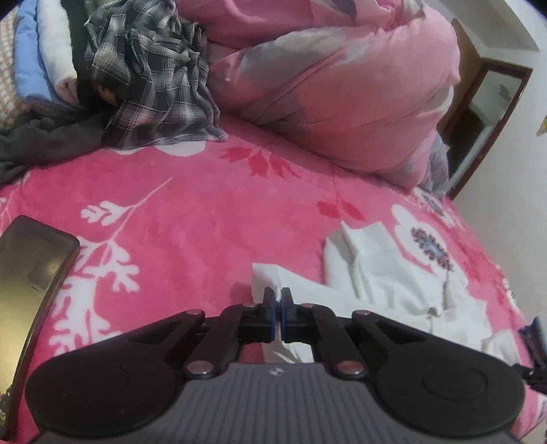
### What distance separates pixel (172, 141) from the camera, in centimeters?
34.0

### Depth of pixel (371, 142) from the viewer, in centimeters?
49.6

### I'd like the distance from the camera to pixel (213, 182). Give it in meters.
0.307

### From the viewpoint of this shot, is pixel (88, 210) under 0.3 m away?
yes

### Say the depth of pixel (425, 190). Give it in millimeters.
886

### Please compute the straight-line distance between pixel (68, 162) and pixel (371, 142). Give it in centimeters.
53.9

